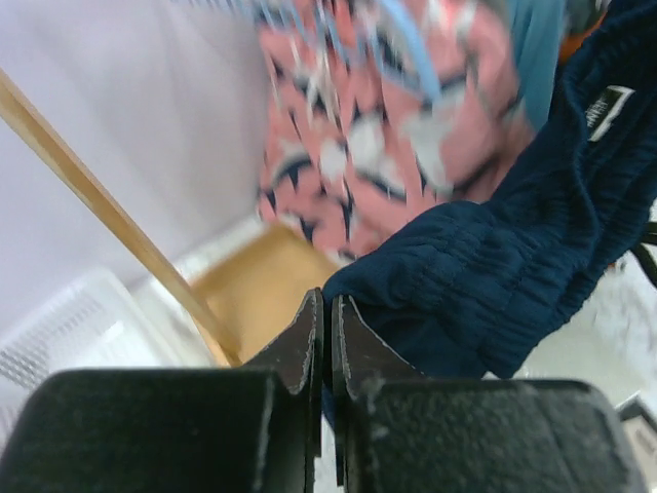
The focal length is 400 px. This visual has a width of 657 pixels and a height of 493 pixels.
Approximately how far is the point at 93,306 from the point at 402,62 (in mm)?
619

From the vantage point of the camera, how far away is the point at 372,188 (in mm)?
469

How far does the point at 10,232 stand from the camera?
584 mm

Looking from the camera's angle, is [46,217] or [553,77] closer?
[553,77]

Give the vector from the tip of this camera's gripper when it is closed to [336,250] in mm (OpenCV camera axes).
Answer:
(4, -15, 511)

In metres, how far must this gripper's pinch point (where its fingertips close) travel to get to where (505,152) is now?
0.252

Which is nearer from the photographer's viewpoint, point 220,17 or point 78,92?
point 78,92

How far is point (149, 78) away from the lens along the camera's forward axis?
22.21 inches

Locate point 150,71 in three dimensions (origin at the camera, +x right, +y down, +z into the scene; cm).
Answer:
(-25.8, -24.8, 55.9)

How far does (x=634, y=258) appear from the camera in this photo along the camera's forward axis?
1.825 ft

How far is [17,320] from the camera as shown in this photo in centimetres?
66.9

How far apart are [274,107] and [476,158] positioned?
1.452 feet

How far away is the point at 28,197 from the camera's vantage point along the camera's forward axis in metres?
0.569

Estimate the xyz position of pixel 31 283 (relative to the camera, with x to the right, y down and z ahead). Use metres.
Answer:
(-0.492, 0.058, 0.645)

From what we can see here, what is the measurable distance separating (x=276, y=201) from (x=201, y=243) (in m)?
0.174

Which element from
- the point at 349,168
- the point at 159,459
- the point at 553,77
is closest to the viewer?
the point at 159,459

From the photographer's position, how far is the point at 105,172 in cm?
60.5

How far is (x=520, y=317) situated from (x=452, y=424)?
16.3 centimetres

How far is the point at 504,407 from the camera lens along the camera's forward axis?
0.032 m

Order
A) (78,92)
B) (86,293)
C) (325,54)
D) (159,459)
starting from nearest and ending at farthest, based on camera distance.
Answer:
(159,459) → (325,54) → (78,92) → (86,293)

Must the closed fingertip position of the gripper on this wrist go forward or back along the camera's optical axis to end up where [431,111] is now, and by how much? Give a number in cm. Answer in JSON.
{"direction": "forward", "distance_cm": 16.5}

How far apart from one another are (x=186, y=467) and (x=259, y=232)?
735 mm

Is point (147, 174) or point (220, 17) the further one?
point (147, 174)

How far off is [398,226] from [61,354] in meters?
0.597

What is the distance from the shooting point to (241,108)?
664mm

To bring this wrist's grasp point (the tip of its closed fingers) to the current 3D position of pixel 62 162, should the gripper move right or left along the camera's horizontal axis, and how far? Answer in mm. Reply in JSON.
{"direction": "left", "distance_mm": 219}

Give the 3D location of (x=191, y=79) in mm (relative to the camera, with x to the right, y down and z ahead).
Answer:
(-213, -251, 596)
